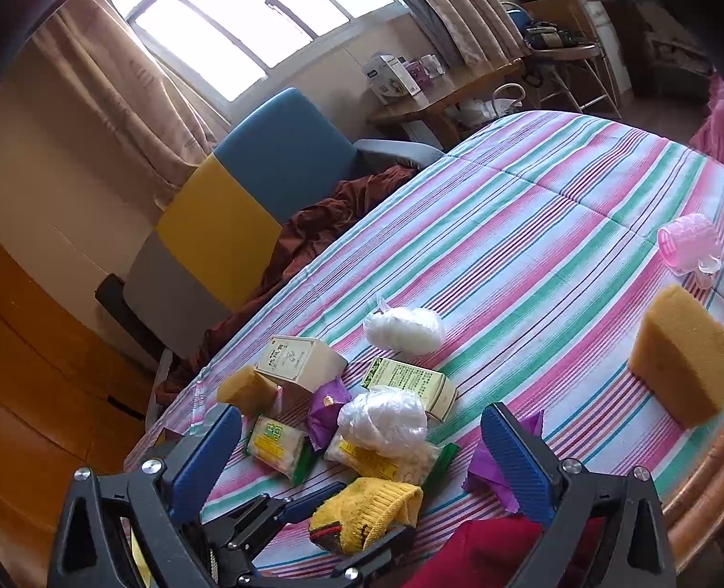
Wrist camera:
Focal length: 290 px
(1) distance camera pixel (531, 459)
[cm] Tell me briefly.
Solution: The distance from the camera to pixel (531, 459) is 6.6 centimeters.
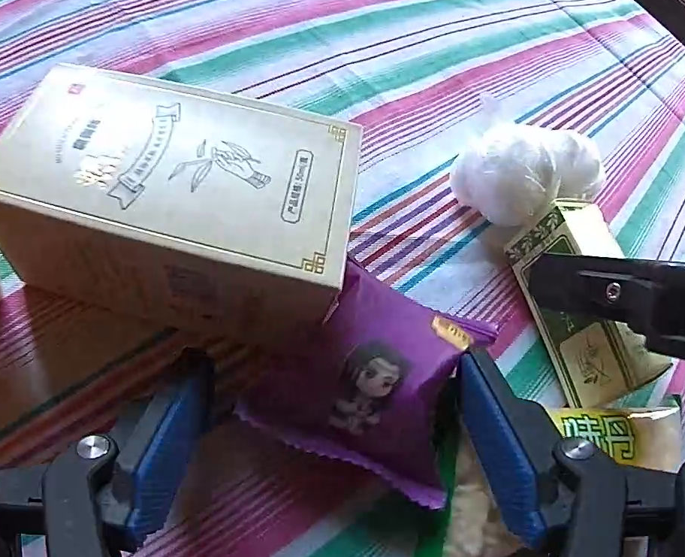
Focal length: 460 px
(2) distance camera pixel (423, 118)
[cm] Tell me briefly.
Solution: The distance from the camera to pixel (423, 118) is 19.9 centimeters.
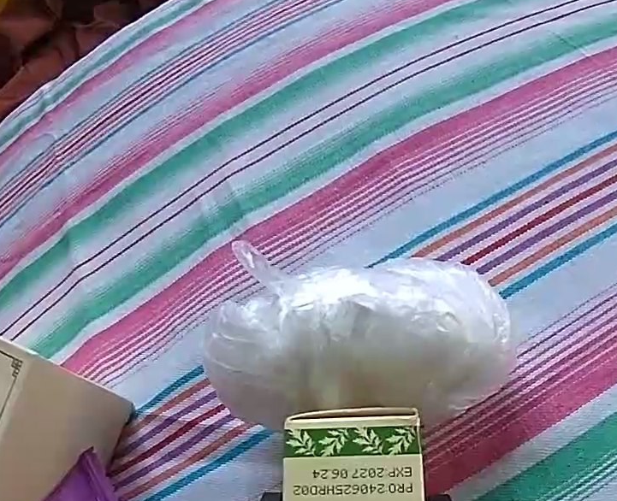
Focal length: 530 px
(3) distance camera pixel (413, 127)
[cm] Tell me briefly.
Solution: The distance from the camera to pixel (413, 127) is 18.9 centimeters.
